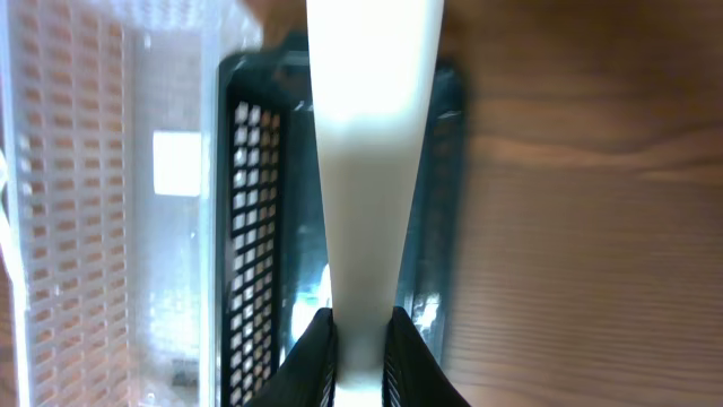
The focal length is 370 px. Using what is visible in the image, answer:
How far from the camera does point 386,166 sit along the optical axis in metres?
0.075

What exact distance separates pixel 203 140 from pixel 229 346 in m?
0.150

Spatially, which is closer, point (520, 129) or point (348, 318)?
point (348, 318)

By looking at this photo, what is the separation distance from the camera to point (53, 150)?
224 mm

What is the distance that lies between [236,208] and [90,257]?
0.437ft

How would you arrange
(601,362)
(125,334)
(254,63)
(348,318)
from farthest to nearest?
1. (125,334)
2. (601,362)
3. (254,63)
4. (348,318)

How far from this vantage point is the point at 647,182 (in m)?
0.246

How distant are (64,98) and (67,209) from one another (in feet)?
0.231

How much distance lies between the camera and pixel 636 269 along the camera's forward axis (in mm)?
254

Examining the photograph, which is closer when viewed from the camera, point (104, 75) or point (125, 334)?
point (104, 75)

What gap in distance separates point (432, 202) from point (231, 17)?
19.5 cm

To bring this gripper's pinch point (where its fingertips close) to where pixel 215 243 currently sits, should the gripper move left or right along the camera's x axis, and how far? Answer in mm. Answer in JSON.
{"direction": "left", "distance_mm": 75}

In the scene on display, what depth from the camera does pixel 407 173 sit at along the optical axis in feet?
0.252

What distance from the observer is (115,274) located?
27.4cm

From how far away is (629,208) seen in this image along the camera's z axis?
0.250 metres

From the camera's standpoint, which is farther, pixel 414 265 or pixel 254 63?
pixel 414 265

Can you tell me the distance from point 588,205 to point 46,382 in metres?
0.374

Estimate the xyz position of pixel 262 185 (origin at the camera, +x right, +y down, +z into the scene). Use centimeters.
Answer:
(-6.1, -1.0, 23.4)

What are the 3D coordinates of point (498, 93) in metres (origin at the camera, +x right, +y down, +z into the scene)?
(0.096, -0.074, 0.250)

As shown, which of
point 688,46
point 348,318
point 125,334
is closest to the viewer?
point 348,318

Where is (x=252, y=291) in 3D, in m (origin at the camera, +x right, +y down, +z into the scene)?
(-0.067, 0.057, 0.234)

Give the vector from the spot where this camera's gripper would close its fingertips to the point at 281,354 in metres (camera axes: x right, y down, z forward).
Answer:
(-0.060, 0.085, 0.192)

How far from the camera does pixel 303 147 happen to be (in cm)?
26.4

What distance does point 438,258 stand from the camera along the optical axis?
0.268 m

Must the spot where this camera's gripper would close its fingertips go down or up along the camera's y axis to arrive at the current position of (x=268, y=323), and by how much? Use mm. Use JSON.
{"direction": "down", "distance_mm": 53}

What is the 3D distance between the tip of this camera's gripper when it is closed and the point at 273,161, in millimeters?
174

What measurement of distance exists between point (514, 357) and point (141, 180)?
12.42 inches
